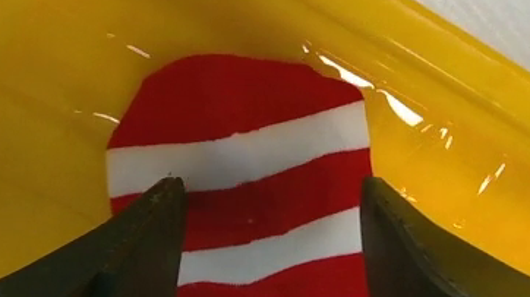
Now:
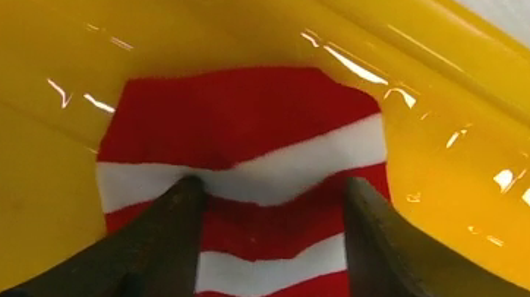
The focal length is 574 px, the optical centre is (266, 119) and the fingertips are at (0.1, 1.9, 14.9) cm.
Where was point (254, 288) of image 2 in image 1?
[245, 274]
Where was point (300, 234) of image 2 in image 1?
[292, 217]
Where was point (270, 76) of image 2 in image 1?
[265, 74]
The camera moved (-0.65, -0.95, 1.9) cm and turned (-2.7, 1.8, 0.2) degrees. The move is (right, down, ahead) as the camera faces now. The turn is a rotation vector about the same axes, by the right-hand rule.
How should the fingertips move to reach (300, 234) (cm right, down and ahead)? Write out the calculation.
Same point in image 1: (292, 217)
Lens distortion: small
Corrected for the turn = (292, 217) rotated by (2.7, -1.8, -0.2) degrees = (274, 189)
Parallax in y = 189 - 234 = -45 px
Pixels from centre = 189 - 119 = 70 px
Depth = (focal length · move down - pixels from centre · move ahead) / parallax = (574 · (-0.95) - 70 · 1.9) / (-45) = (-545.3 - 133) / (-45) = -678.3 / (-45) = 15.1 cm
Right of the camera = (x - centre x) · depth / focal length = (300 - 266) · 15.1 / 574 = 0.9 cm
Down from the camera = (y - centre y) · depth / focal length = (234 - 119) · 15.1 / 574 = 3.0 cm
From the fingertips = (right, down, depth) - fingertips = (0.9, 3.0, 15.1) - (0.1, 1.9, 14.9) = (0.8, 1.1, 0.2) cm
Between the fingers? yes
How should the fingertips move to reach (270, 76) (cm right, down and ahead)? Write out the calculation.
Same point in image 1: (265, 74)
Lens distortion: small
Corrected for the turn = (265, 74) rotated by (2.7, -1.8, -0.2) degrees = (247, 47)
Parallax in y = 47 - 76 = -29 px
Pixels from centre = 47 - 119 = -72 px
Depth = (focal length · move down - pixels from centre · move ahead) / parallax = (574 · (-0.95) - (-72) · 1.9) / (-29) = (-545.3 - (-136.8)) / (-29) = -408.5 / (-29) = 14.1 cm
Right of the camera = (x - centre x) · depth / focal length = (270 - 266) · 14.1 / 574 = 0.1 cm
Down from the camera = (y - centre y) · depth / focal length = (76 - 119) · 14.1 / 574 = -1.1 cm
From the fingertips = (right, down, depth) - fingertips = (0.1, -1.1, 14.1) - (0.1, 1.9, 14.9) = (0.0, -3.0, -0.8) cm
Between the fingers? no
